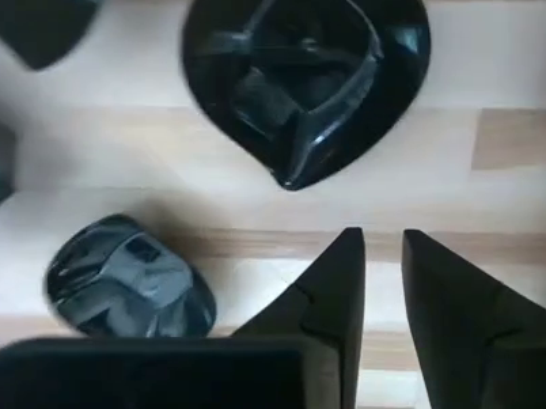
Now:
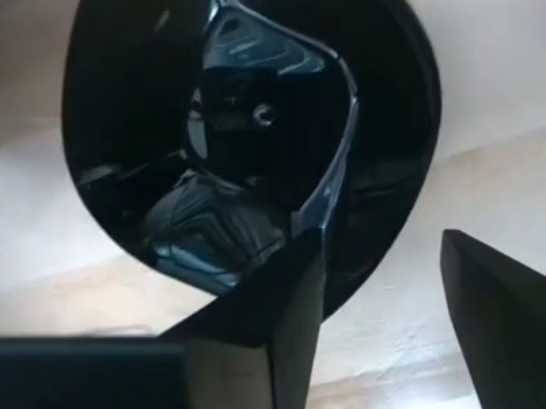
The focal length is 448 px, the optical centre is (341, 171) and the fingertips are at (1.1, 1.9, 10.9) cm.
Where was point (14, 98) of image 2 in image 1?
out of view
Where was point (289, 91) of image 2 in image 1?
[331, 33]
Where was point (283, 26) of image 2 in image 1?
out of view
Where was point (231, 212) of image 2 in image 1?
[272, 96]
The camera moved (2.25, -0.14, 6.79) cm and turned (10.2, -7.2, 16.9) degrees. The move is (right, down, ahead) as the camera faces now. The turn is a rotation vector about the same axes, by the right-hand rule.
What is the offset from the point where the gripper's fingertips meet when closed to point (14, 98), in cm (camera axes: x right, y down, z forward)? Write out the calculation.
Same point in image 1: out of view, so can't triangulate
Depth by eye: about 12.6 cm
Right of the camera = (x - centre x) * depth / focal length = (14 - 341) * 12.6 / 448 = -9.2 cm
Down from the camera = (y - centre y) * depth / focal length = (98 - 171) * 12.6 / 448 = -2.1 cm
From the fingertips = (right, down, depth) - fingertips = (-9.2, -2.1, 12.6) - (1.1, 1.9, 10.9) = (-10.3, -4.0, 1.7) cm
Between the fingers? no
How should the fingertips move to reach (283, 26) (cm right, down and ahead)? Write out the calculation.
Same point in image 1: out of view, so can't triangulate
Depth by eye: about 10.1 cm
Right of the camera = (x - centre x) * depth / focal length = (283 - 341) * 10.1 / 448 = -1.3 cm
Down from the camera = (y - centre y) * depth / focal length = (26 - 171) * 10.1 / 448 = -3.3 cm
From the fingertips = (right, down, depth) - fingertips = (-1.3, -3.3, 10.1) - (1.1, 1.9, 10.9) = (-2.4, -5.2, -0.8) cm
Between the fingers? no
